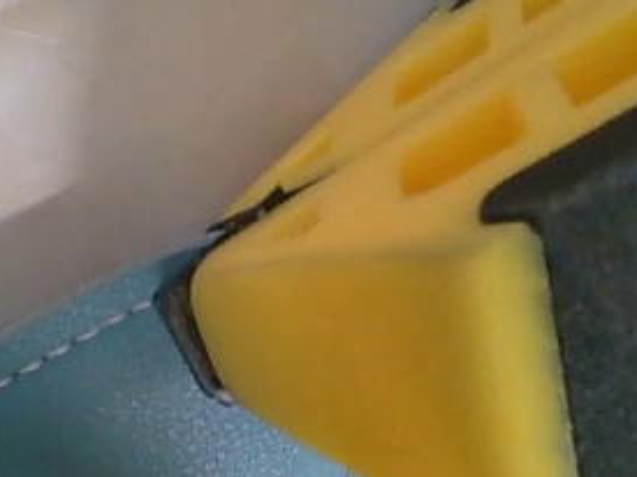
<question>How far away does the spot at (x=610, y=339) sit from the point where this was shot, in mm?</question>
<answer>approx. 56mm</answer>
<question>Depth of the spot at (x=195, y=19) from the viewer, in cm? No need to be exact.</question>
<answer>approx. 9cm</answer>
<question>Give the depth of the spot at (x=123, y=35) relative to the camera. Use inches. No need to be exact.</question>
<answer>approx. 3in</answer>
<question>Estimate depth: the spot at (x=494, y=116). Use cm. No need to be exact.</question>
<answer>approx. 7cm</answer>
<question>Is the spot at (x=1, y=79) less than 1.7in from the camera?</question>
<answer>no</answer>
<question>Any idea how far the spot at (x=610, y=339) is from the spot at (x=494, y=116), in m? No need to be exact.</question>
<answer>approx. 0.02m</answer>
